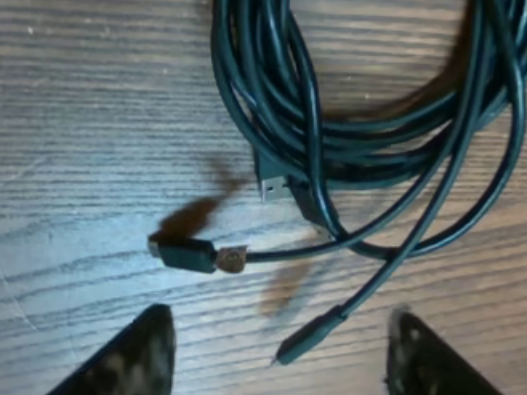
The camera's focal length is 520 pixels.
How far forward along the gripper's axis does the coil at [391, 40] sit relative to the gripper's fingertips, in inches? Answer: 4.2 inches ahead.
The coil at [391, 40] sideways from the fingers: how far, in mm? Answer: That's 36 millimeters right.
